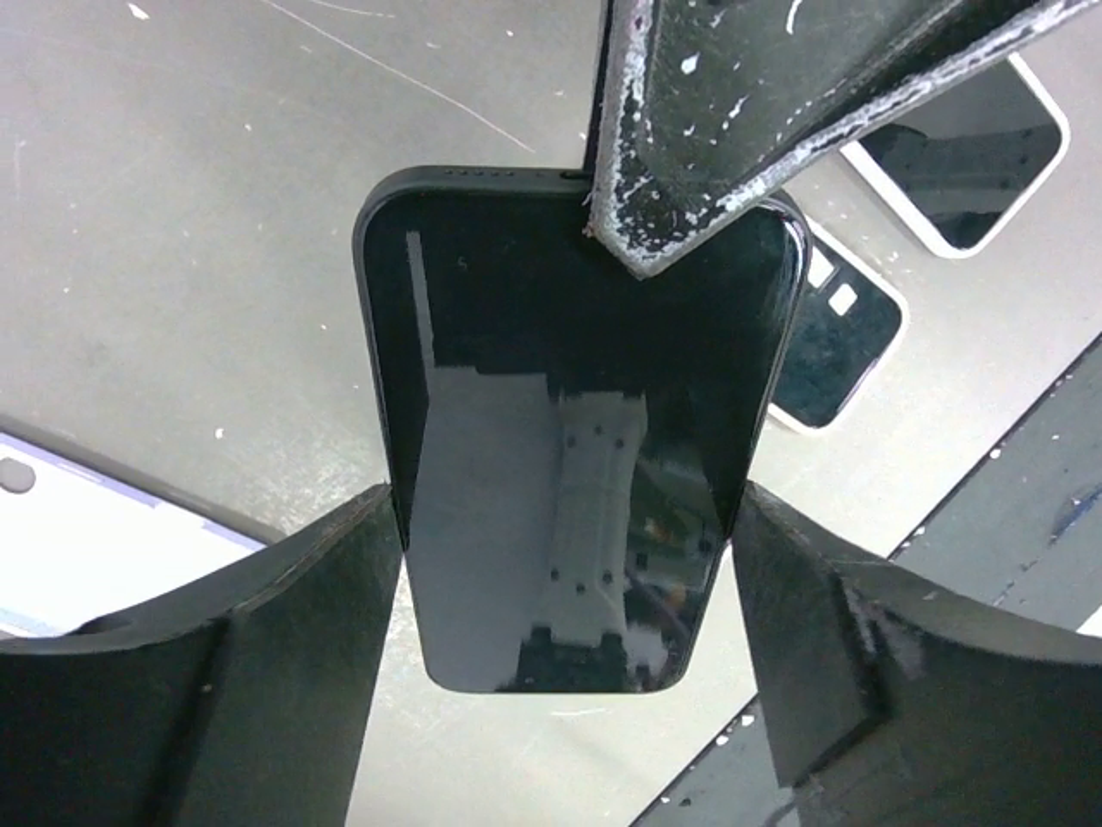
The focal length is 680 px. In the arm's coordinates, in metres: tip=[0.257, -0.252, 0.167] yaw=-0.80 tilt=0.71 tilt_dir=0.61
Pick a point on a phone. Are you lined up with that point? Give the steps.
Phone: pixel (958, 164)
Where the gripper would land if it went straight down: (564, 501)
Offset right in the image ≈ 0.196 m
Offset up in the image ≈ 0.103 m
Image right, in the arm's axes = (cos(yaw), sin(yaw)) = (cos(-0.80), sin(-0.80)) = (0.697, -0.717)
Image up, in the arm's axes = (-sin(yaw), cos(yaw)) = (0.717, 0.697)
Move = offset right × image right + offset up × image up = 0.196 × (0.697, -0.717) + 0.103 × (0.717, 0.697) = (0.210, -0.069) m
Target = tip + move = (0.257, -0.252) + (0.210, -0.069) = (0.467, -0.321) m
Distance to move = √(0.210² + (-0.069)²) = 0.221 m
Lined up (within 0.02 m)? 0.221 ≥ 0.02, so no
